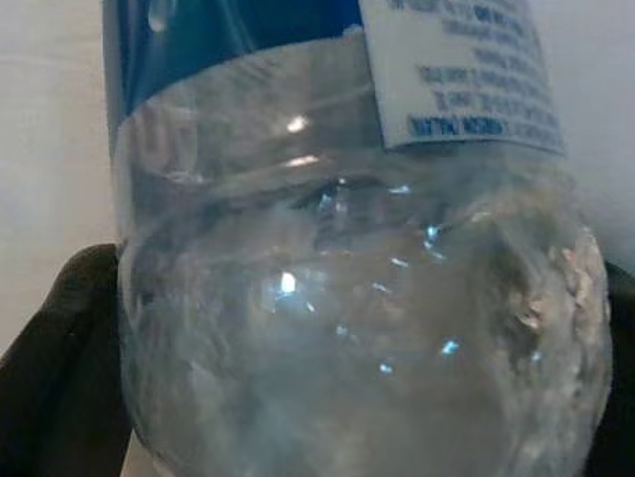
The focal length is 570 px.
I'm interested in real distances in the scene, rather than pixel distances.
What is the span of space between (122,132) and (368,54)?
3.4 cm

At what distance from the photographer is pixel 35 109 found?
0.127 meters

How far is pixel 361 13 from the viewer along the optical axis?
0.062 m

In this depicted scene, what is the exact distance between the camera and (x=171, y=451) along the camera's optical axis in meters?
0.071

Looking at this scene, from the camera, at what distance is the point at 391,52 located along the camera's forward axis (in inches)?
2.46

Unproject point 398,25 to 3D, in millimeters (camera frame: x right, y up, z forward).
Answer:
(9, 24, 63)

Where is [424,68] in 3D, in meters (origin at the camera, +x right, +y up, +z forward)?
(0.012, 0.019, 0.063)

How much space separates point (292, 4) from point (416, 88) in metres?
0.017

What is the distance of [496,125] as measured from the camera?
0.217ft

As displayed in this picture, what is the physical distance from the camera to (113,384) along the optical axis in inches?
2.92

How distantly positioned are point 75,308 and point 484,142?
0.054 meters

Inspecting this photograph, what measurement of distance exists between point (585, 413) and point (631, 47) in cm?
6.6

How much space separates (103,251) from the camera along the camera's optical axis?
3.26 inches

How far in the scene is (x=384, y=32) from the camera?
0.062 m

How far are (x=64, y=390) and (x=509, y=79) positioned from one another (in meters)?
0.064

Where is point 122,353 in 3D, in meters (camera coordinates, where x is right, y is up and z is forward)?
(-0.026, -0.016, 0.075)

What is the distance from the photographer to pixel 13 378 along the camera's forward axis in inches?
2.40
